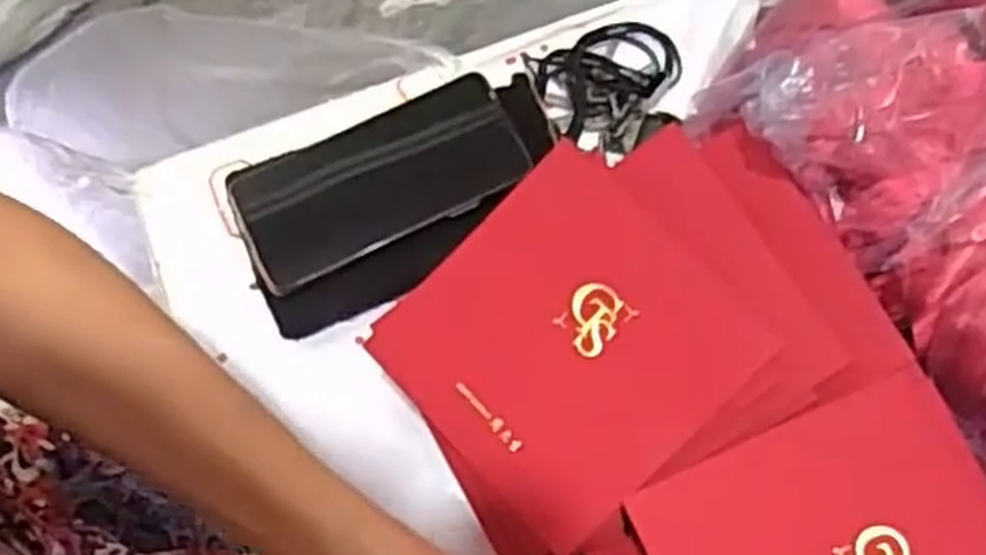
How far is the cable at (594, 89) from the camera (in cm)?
61.8
